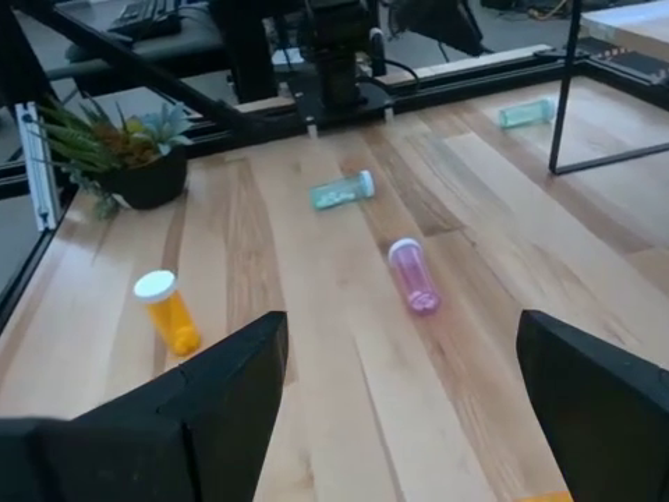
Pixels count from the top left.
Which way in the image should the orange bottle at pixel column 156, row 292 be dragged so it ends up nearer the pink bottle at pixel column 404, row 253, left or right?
right

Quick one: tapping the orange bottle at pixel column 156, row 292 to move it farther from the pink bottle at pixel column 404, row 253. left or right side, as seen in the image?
right

